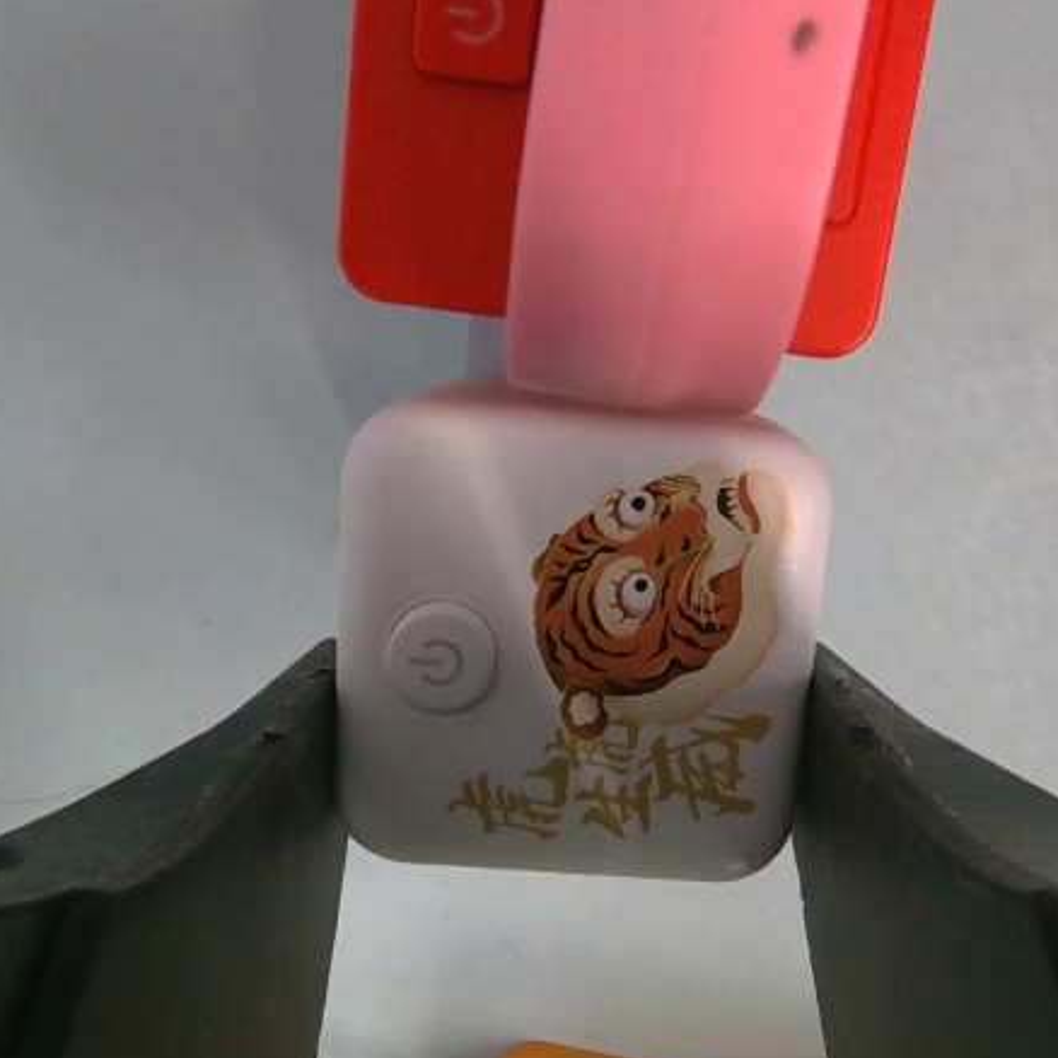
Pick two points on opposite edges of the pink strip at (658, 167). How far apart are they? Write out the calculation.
Actual span ≈ 3.4 cm
Opposite edges: (525, 150), (829, 191)
Span in pixels = sqrt((829 - 525)^2 + (191 - 150)^2) = 307 px
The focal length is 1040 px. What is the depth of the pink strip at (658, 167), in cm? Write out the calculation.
Distance = focal length * actual span / span in pixels = 1040 * 3.4 / 307 = 11.5 cm
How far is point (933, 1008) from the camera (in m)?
0.089
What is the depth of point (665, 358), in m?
0.119
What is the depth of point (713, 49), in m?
0.108
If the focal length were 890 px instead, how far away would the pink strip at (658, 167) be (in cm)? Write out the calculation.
Distance = focal length * actual span / span in pixels = 890 * 3.4 / 307 = 9.9 cm
